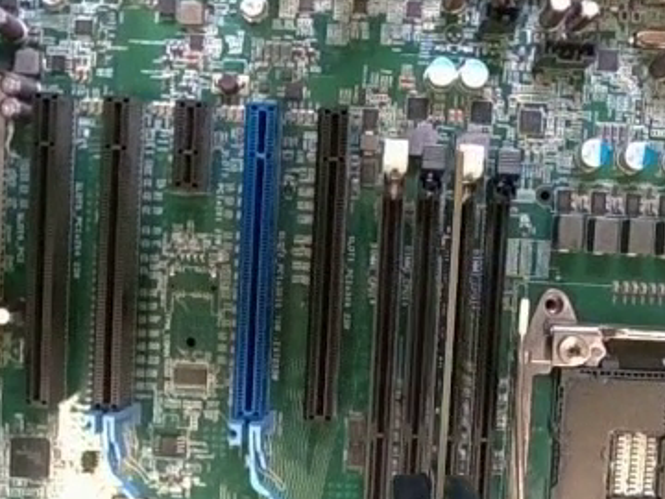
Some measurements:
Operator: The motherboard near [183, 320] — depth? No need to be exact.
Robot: 22 centimeters.
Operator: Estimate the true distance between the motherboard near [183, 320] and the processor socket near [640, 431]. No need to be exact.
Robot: 14 centimeters.
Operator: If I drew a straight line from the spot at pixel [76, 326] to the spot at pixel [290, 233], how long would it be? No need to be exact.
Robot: 7 centimeters.
